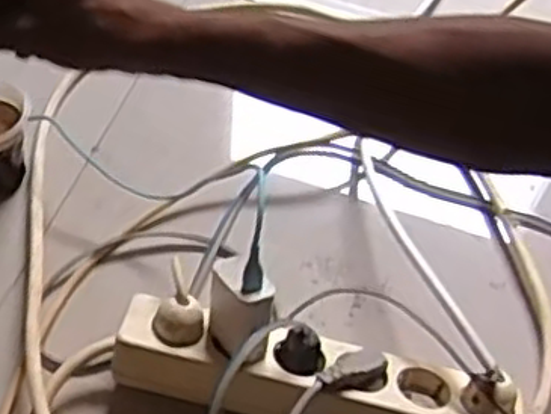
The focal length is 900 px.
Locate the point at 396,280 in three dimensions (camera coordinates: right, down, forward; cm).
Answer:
(10.0, 6.0, 76.9)

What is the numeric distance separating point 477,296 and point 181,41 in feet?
1.272

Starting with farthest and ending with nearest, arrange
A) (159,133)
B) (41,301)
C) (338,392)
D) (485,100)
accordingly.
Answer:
(159,133) → (41,301) → (338,392) → (485,100)

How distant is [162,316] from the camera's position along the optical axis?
2.109 ft

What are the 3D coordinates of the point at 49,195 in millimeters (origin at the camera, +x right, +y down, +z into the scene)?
(-195, -10, 765)

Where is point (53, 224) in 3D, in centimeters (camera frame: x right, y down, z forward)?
(-18.9, 1.5, 76.0)

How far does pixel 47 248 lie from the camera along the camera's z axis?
75.2 centimetres

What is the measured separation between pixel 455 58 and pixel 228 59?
120 millimetres

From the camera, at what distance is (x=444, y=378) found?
0.671 m

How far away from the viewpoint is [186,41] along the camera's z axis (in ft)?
1.597

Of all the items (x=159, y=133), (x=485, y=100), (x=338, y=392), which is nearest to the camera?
(x=485, y=100)

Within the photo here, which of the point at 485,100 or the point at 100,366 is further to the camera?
the point at 100,366

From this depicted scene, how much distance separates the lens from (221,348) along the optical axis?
0.650m

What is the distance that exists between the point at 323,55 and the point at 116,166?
38.1cm

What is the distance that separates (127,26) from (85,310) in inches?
12.12

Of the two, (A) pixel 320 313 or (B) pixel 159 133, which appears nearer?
(A) pixel 320 313

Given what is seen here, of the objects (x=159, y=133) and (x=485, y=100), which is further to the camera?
(x=159, y=133)

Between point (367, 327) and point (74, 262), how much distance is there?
24.5 centimetres

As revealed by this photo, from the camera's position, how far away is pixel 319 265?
765 millimetres

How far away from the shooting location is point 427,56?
46.2 cm

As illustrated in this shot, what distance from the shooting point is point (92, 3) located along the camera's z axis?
47.5 centimetres

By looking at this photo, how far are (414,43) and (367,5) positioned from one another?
559 millimetres

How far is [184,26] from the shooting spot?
19.11 inches
